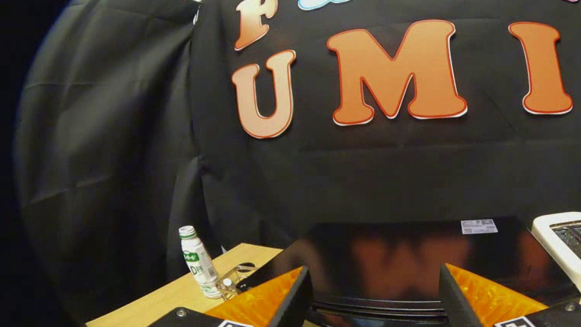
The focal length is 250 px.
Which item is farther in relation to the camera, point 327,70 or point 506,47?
point 327,70

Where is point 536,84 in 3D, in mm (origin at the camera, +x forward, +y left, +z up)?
(340, -538, 225)

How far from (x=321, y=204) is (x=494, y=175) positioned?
0.47m

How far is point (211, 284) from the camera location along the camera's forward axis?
44.6cm

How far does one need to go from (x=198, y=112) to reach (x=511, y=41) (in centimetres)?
110.2

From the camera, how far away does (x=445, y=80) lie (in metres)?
0.47

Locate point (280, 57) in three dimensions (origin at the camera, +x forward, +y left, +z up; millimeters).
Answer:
(736, 53, 379)

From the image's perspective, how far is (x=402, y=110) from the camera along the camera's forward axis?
0.55 meters

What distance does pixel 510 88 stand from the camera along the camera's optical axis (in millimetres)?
384

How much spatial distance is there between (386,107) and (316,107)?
0.658 feet

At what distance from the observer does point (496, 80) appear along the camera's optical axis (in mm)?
401

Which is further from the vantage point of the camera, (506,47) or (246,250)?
(246,250)

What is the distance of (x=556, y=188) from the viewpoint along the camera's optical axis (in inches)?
13.11

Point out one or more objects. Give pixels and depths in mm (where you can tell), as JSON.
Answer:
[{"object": "black toaster oven", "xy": [404, 257]}, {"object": "small white bottle", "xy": [197, 261], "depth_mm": 439}]

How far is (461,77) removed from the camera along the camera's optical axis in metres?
0.45

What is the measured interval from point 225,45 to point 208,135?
0.41 metres

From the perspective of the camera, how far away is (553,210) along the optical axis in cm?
33.9

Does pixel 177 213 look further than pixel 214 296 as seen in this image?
Yes
